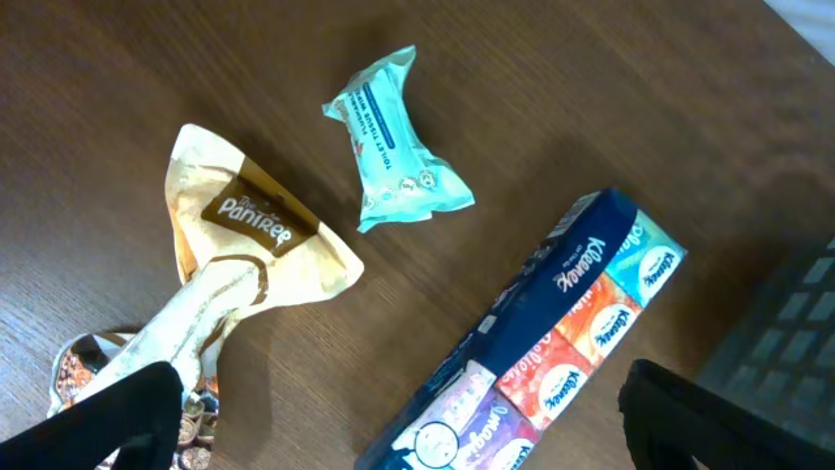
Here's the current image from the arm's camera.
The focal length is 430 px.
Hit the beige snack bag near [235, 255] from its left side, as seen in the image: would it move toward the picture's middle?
yes
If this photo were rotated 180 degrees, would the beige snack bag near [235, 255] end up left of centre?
no
